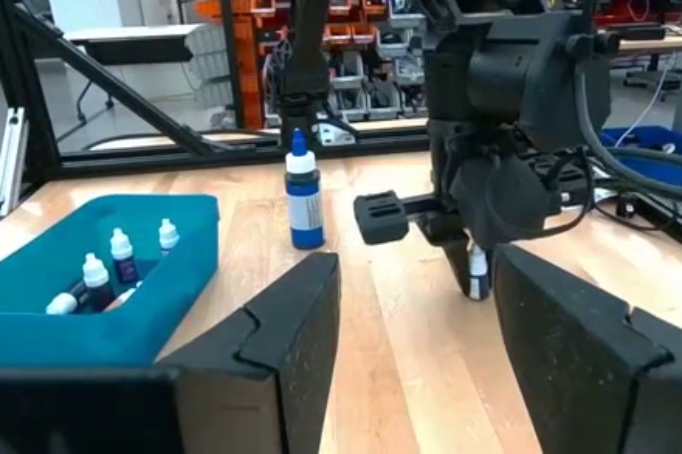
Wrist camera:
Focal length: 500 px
What is the lateral distance, with direction, from the gripper tips to the white cap at (96,276)? Answer: 23.0 centimeters left, more or less.
find the forward offset of the white cap at (96,276) from the fingertips along the gripper's axis Answer: Looks like 24.9 centimeters.
Compute the x-y correction (gripper frame, no approach) needed to point the gripper at the blue crate at (14,337). Answer: Shift it 23.4 centimeters left and 14.7 centimeters down.
Estimate the vertical offset, in the end effector's frame, from the end-effector axis to the white cap at (96,276). Answer: Go 15.8 centimeters down.
Does the TCP fall short of the blue crate at (14,337) after 10 centimeters along its heading? Answer: Yes.
